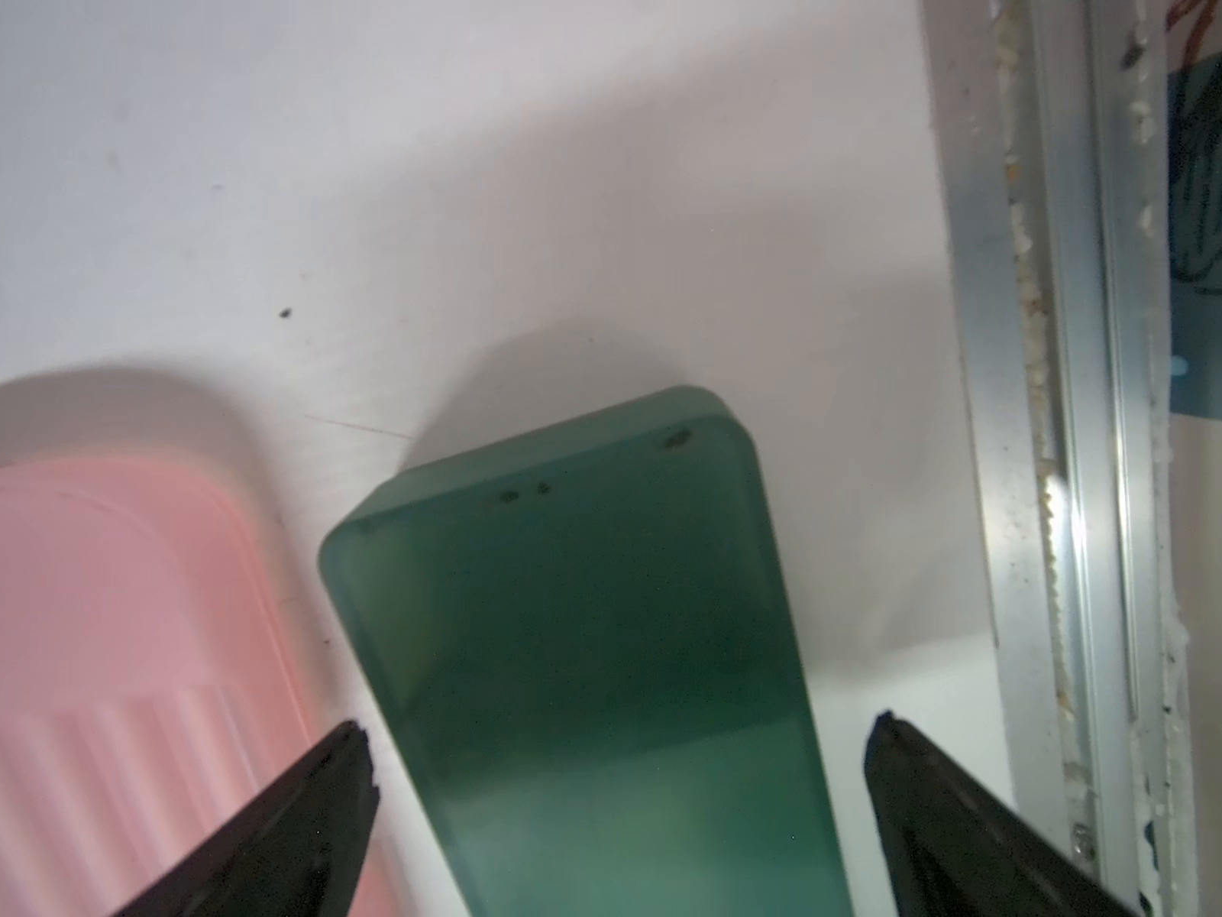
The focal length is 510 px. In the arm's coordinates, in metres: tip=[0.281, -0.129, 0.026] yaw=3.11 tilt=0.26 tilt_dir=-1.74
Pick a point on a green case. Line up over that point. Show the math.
Green case: at (581, 634)
Where the gripper would land: (617, 689)
Gap right in the image ≈ -0.006 m
Gap up in the image ≈ 0.027 m
Image right, in the arm's axes = (cos(yaw), sin(yaw)) = (cos(3.11), sin(3.11)) = (-1.000, 0.032)
Image up, in the arm's axes = (-sin(yaw), cos(yaw)) = (-0.032, -1.000)
Move = gap right × image right + gap up × image up = -0.006 × (-1.000, 0.032) + 0.027 × (-0.032, -1.000) = (0.005, -0.027) m
Target = tip + move = (0.281, -0.129) + (0.005, -0.027) = (0.286, -0.156) m
Distance to move = √(0.005² + (-0.027)²) = 0.027 m
Lined up before the move (within 0.02 m)? 0.027 ≥ 0.02, so no
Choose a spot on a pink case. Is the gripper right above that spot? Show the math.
Pink case: at (66, 604)
Where the gripper would land: (617, 689)
Gap right in the image ≈ -0.101 m
Gap up in the image ≈ 0.025 m
Image right, in the arm's axes = (cos(yaw), sin(yaw)) = (cos(3.11), sin(3.11)) = (-1.000, 0.032)
Image up, in the arm's axes = (-sin(yaw), cos(yaw)) = (-0.032, -1.000)
Move = gap right × image right + gap up × image up = -0.101 × (-1.000, 0.032) + 0.025 × (-0.032, -1.000) = (0.100, -0.028) m
Target = tip + move = (0.281, -0.129) + (0.100, -0.028) = (0.381, -0.157) m
Distance to move = √(0.100² + (-0.028)²) = 0.104 m
Lined up (within 0.02 m)? 0.104 ≥ 0.02, so no
